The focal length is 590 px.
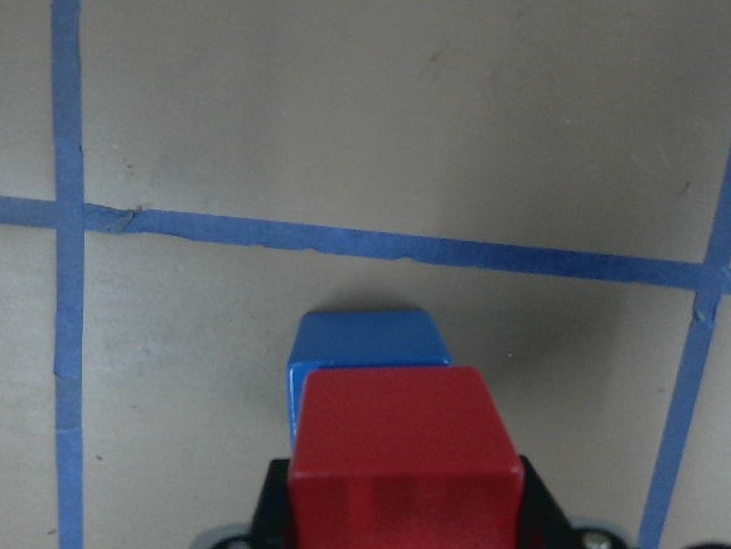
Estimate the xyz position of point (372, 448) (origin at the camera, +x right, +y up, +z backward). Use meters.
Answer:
(0.002, -0.039, -0.131)

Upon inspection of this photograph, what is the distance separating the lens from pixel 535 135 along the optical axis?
0.21 metres

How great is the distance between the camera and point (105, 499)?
23.3 cm

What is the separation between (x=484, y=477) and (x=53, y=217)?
17.2cm

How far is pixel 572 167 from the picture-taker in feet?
0.69

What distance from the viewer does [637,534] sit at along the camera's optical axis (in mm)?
243

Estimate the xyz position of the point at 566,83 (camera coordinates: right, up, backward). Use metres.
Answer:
(0.069, 0.066, -0.203)

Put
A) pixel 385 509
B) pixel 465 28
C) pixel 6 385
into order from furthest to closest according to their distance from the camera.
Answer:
pixel 6 385 > pixel 465 28 > pixel 385 509

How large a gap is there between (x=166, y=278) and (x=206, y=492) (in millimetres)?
89

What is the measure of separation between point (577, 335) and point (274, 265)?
11.7 centimetres

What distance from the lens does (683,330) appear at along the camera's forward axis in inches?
8.83

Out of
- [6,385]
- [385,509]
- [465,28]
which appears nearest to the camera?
[385,509]

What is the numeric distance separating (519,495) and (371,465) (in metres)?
0.03

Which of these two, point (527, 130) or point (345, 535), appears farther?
point (527, 130)

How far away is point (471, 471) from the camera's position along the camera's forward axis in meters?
0.13

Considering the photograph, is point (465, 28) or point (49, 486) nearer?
point (465, 28)

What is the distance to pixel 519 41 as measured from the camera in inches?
7.87

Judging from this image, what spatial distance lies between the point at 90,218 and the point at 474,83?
5.66 inches

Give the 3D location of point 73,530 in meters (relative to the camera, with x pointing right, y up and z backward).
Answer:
(-0.119, -0.105, -0.236)

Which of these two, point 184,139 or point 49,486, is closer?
point 184,139

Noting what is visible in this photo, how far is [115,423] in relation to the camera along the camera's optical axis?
0.23 meters

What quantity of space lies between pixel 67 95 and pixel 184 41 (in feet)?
0.15

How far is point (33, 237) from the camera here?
0.21 metres
